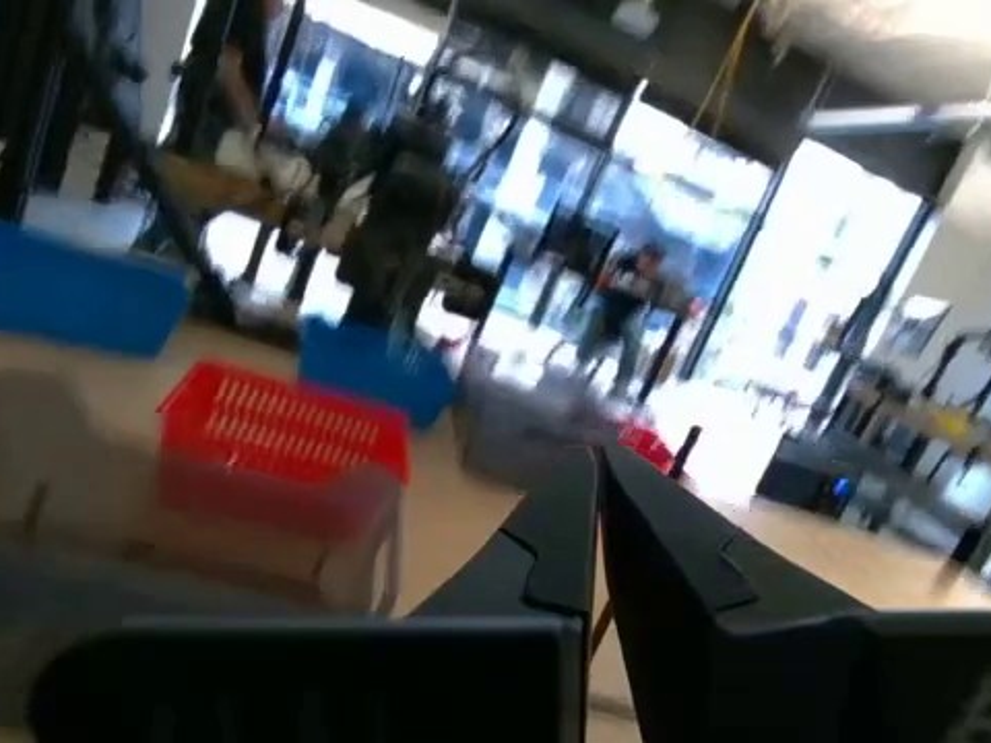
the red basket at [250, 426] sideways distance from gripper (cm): left by 22.5
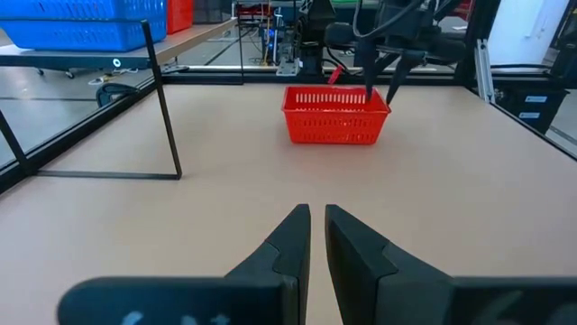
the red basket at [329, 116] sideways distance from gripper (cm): right by 4.6
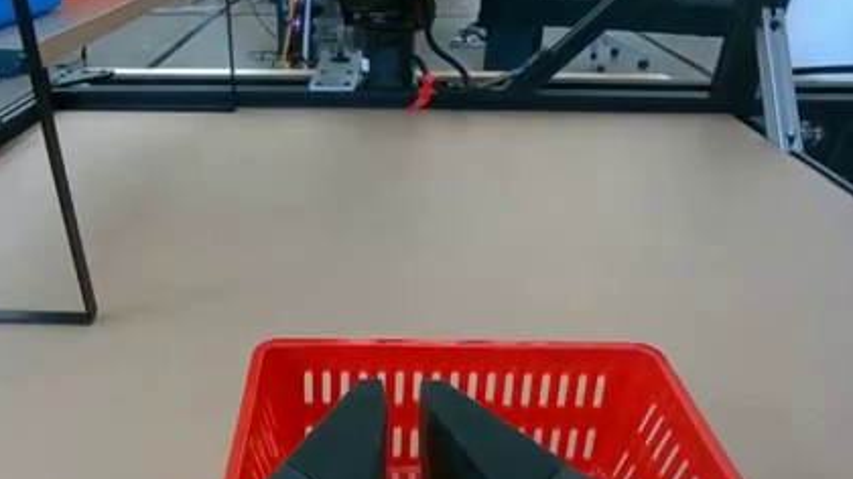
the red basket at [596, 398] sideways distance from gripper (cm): right by 8.8
